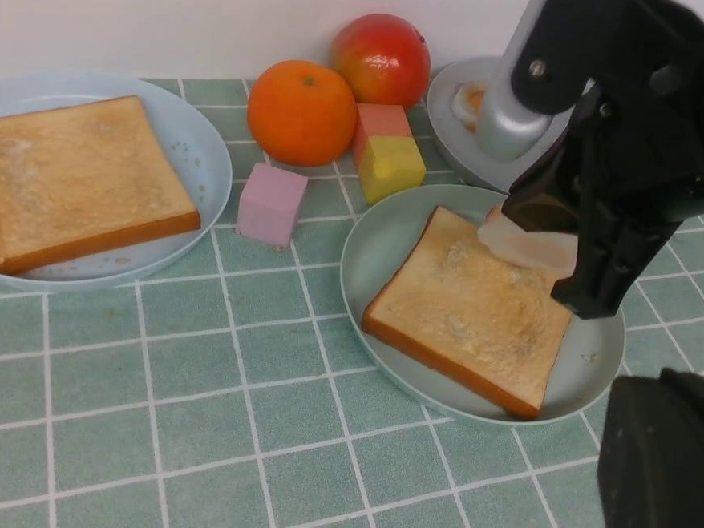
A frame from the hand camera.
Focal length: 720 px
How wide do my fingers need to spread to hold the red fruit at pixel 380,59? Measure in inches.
~3 in.
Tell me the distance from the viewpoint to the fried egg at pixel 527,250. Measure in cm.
~43 cm.
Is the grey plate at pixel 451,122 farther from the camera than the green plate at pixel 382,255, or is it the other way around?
The grey plate.
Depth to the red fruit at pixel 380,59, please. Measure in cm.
~52 cm.
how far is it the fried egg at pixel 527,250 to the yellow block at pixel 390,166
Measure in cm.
~11 cm.
